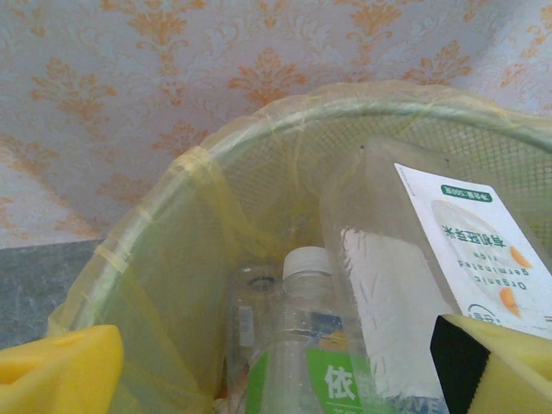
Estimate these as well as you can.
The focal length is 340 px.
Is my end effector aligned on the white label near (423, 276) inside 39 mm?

No

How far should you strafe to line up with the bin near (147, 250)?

4.8 cm to the left

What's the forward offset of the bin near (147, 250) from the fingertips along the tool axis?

Approx. 3.7 cm

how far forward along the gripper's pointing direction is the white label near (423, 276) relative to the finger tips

Approx. 2.9 cm

